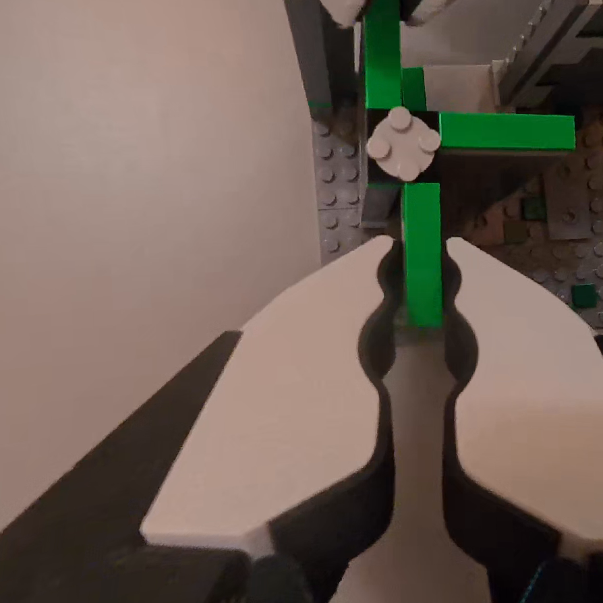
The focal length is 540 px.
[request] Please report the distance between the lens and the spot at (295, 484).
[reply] about 71 millimetres
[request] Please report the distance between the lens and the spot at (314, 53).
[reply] about 147 millimetres
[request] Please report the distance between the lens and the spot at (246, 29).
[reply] about 197 millimetres
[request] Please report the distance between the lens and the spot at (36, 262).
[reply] about 201 millimetres
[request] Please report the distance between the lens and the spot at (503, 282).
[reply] about 102 millimetres
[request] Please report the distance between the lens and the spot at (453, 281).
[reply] about 109 millimetres
